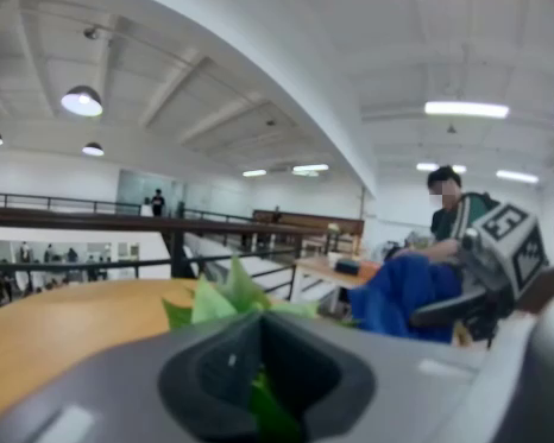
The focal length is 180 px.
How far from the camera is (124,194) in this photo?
4385 millimetres

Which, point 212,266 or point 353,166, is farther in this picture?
point 212,266

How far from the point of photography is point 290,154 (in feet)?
19.023

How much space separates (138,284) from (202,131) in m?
5.157

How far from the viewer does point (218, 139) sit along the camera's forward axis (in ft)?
17.272

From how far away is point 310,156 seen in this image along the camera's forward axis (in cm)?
556.8

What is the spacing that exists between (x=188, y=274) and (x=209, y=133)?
4329 mm

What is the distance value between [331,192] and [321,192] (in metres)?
0.312

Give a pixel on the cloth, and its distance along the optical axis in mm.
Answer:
[405,292], 158 mm

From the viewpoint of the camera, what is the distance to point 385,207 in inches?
198.44

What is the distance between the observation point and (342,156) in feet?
8.395

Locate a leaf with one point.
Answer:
(274, 431)

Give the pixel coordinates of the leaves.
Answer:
(220, 301)

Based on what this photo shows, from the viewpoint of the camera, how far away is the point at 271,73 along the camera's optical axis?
3.800ft

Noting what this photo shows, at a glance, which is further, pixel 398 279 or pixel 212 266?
pixel 212 266

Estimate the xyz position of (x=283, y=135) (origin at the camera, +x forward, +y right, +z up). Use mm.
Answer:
(4746, 211, 2393)

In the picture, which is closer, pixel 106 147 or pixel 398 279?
pixel 398 279

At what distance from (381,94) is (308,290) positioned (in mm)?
3542

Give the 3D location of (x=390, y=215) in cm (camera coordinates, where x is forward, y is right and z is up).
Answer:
(494.8, 338.6, 18.1)

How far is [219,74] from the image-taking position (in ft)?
8.735
